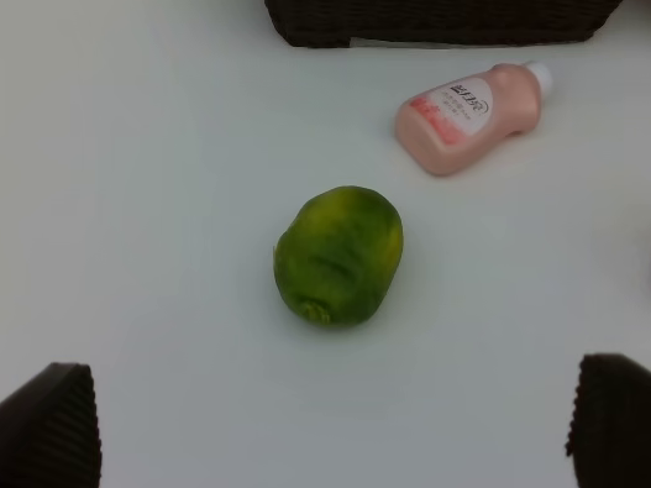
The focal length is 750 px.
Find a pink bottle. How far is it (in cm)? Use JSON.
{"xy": [453, 122], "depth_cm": 43.3}
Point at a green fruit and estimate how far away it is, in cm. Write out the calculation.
Location: (339, 252)
Edge pixels: (309, 320), (365, 189)
Span in pixels = sqrt((365 - 309)^2 + (320 - 189)^2) = 142 px
Physical span: about 7.3 cm
Distance from the camera = focal length * physical span / span in pixels = 750 * 7.3 / 142 = 38.6 cm
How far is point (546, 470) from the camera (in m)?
0.348
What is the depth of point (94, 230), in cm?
41.6
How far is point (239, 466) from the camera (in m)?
0.342
